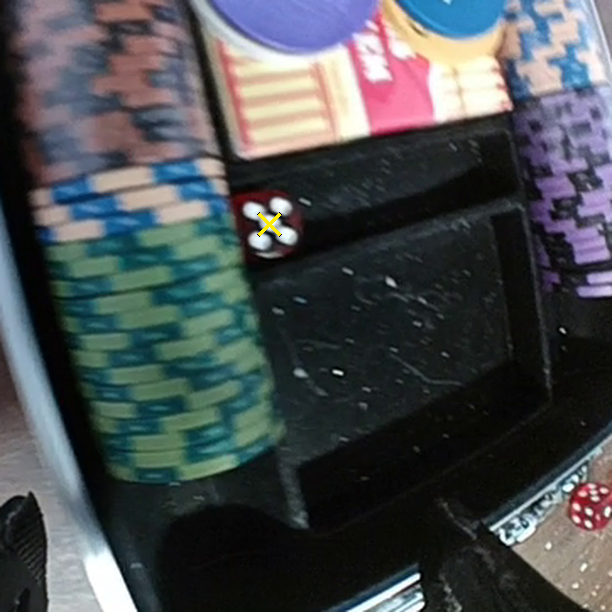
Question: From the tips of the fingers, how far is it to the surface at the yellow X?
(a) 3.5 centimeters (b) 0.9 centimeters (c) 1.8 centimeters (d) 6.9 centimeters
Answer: d

